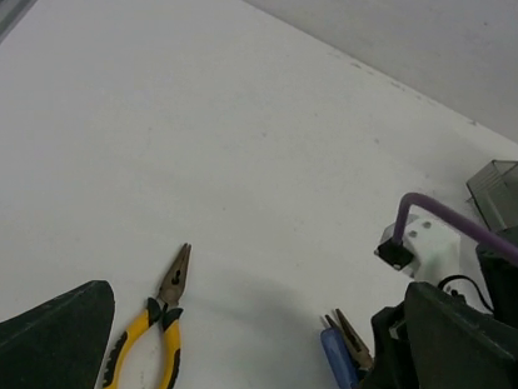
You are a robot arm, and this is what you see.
Determine if the end effector, advanced 10 in along its pointing direction, would still be short of the yellow-handled pliers at x=162, y=310.

no

The yellow-handled pliers at x=162, y=310 is on the left or the right of the end effector?

left

